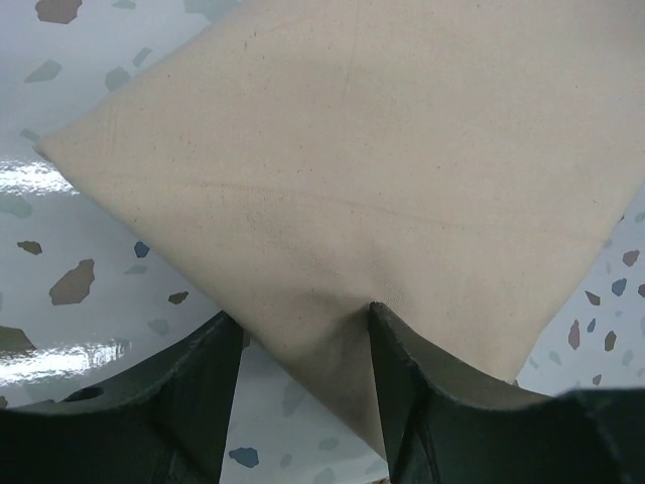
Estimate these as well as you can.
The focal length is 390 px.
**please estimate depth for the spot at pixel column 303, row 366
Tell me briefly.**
Roughly 5.2 inches.

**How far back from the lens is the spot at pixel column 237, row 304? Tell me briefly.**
About 4.8 inches.

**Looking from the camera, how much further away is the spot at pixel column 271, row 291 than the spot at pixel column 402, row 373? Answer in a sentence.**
The spot at pixel column 271, row 291 is farther by 1.4 inches.

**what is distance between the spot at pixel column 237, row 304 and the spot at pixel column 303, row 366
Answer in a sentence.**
They're about 1.2 inches apart.

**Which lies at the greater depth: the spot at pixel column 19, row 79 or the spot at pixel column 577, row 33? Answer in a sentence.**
The spot at pixel column 577, row 33 is more distant.

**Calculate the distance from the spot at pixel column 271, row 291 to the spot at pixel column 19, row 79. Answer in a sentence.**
That's roughly 5.5 inches.

